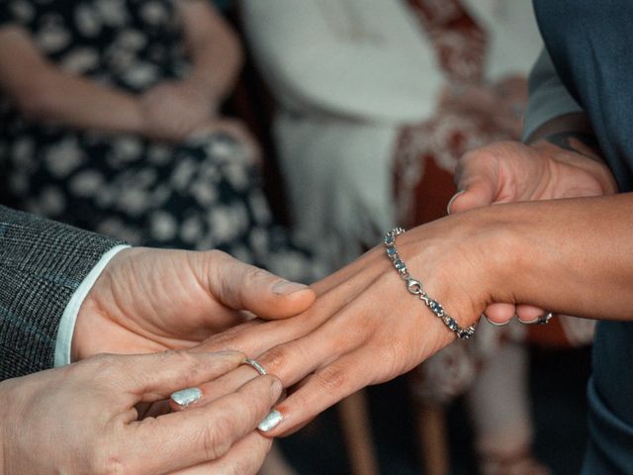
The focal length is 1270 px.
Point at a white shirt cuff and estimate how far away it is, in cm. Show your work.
Pixel: (76, 306)
Opposite edges: (55, 366), (117, 245)
Apparent size = sqrt((117 - 55)**2 + (366 - 245)**2) = 136 px
True size ~ 7.0 cm
Depth = focal length * true size / apparent size = 1270 * 7.0 / 136 = 65.4 cm
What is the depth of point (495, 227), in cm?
63.4
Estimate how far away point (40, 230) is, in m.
0.671
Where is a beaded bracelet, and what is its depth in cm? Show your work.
Pixel: (419, 289)
Opposite edges: (385, 236), (463, 338)
Apparent size = sqrt((463 - 385)**2 + (338 - 236)**2) = 128 px
True size ~ 6.5 cm
Depth = focal length * true size / apparent size = 1270 * 6.5 / 128 = 64.5 cm
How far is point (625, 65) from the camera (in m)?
0.611
